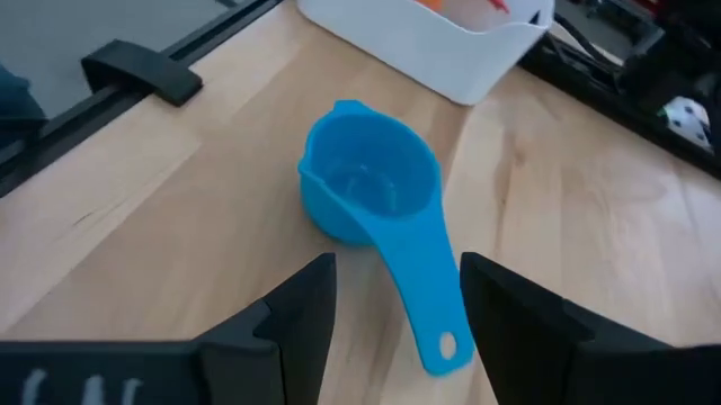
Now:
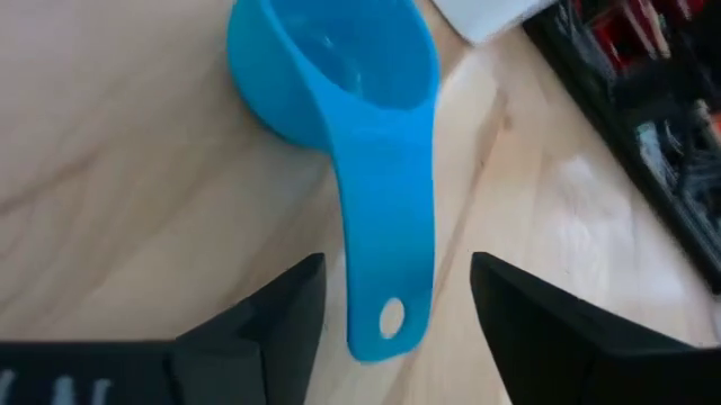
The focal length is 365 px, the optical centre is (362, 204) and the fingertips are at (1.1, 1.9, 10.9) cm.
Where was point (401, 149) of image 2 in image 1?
[423, 238]
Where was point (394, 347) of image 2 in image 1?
[455, 363]
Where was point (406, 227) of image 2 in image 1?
[440, 285]
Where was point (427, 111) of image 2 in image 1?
[436, 205]
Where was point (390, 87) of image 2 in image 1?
[410, 187]
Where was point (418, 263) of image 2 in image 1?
[455, 306]
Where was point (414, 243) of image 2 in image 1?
[448, 294]
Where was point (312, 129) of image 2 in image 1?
[365, 241]
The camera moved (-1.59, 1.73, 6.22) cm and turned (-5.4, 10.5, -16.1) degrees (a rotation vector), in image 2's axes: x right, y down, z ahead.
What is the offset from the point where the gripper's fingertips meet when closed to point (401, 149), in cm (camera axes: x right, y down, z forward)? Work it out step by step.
In image 1: (423, 238)
Lens distortion: small
Without the rotation = (423, 238) rotated by (5.4, -10.5, 16.1) degrees = (349, 210)
Parallax in y = 210 - 149 = 61 px
Pixels from centre = 210 - 204 = 6 px
Depth = (focal length · move down - pixels from centre · move ahead) / parallax = (365 · 1.73 - 6 · 6.22) / 61 = (631.45 - 37.32) / 61 = 594.13 / 61 = 9.7 cm
Right of the camera = (x - centre x) · depth / focal length = (401 - 362) · 9.7 / 365 = 1.0 cm
Down from the camera = (y - centre y) · depth / focal length = (149 - 204) · 9.7 / 365 = -1.5 cm
From the fingertips = (right, down, depth) - fingertips = (1.0, -1.5, 9.7) - (1.1, 1.9, 10.9) = (-0.1, -3.4, -1.2) cm
Between the fingers? no
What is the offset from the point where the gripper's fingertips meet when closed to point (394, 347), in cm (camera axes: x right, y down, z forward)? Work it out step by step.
In image 1: (455, 363)
Lens distortion: small
Without the rotation = (455, 363) rotated by (5.4, -10.5, 16.1) degrees = (345, 331)
Parallax in x = 345 - 394 = -49 px
Pixels from centre = 345 - 362 = -17 px
Depth = (focal length · move right - pixels from centre · move ahead) / parallax = (365 · (-1.59) - (-17) · 6.22) / (-49) = (-580.35 - (-105.74)) / (-49) = -474.61 / (-49) = 9.7 cm
Right of the camera = (x - centre x) · depth / focal length = (394 - 362) · 9.7 / 365 = 0.9 cm
Down from the camera = (y - centre y) · depth / focal length = (347 - 204) · 9.7 / 365 = 3.8 cm
From the fingertips = (right, down, depth) - fingertips = (0.9, 3.8, 9.7) - (1.1, 1.9, 10.9) = (-0.2, 1.9, -1.2) cm
Between the fingers? maybe
